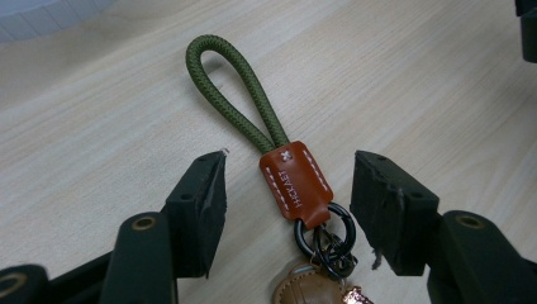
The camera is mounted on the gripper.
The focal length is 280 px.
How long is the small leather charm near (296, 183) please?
Around 39mm

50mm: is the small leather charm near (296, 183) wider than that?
No

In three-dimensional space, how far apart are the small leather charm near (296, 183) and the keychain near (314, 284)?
Around 43mm

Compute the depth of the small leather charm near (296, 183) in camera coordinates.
Around 124mm

